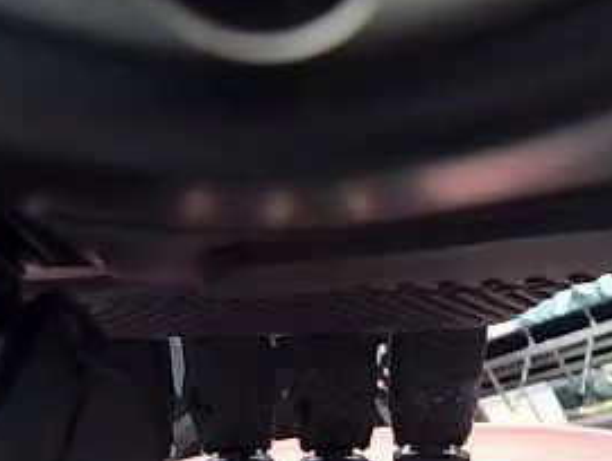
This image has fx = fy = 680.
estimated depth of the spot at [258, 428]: 13 centimeters
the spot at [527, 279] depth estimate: 7 centimeters
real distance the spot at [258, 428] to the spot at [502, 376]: 49 centimeters
